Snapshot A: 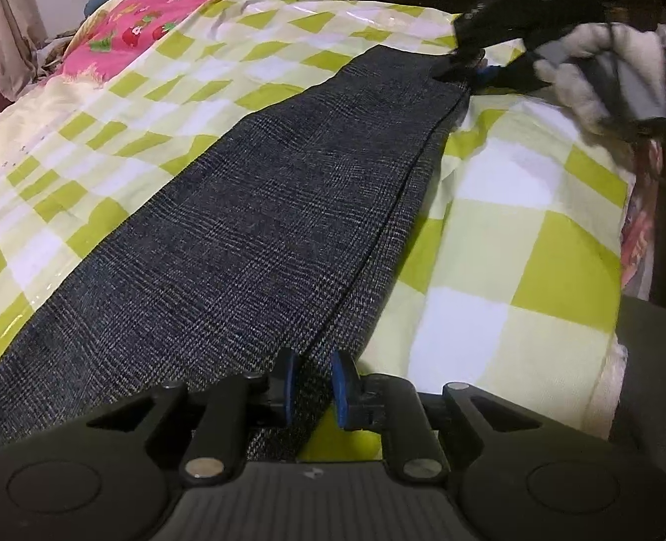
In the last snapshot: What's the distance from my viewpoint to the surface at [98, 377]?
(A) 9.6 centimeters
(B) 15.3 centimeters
(B)
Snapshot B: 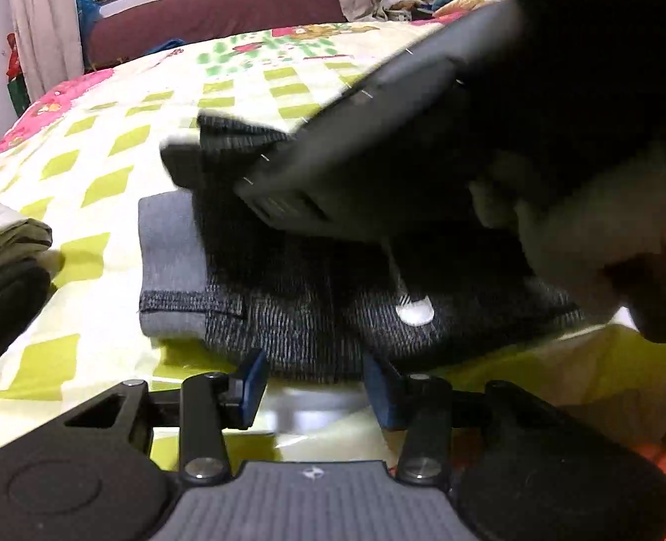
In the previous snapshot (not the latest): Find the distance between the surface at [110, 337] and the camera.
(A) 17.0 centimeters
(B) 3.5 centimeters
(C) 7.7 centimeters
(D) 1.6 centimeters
(A)
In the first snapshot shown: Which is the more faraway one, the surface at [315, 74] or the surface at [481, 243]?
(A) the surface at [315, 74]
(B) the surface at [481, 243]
(A)
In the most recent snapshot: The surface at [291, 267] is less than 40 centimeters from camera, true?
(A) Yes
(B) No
(A)
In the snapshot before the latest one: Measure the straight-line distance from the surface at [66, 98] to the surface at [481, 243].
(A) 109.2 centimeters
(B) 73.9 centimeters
(B)
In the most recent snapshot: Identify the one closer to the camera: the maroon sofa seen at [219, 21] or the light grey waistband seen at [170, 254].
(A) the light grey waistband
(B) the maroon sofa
(A)
